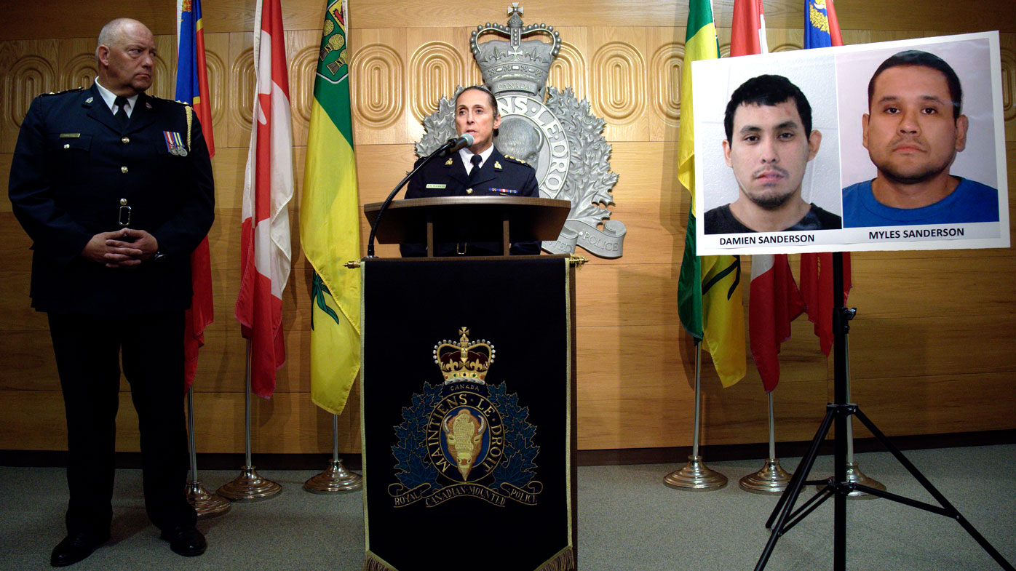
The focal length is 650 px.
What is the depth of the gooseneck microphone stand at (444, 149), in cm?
179.6
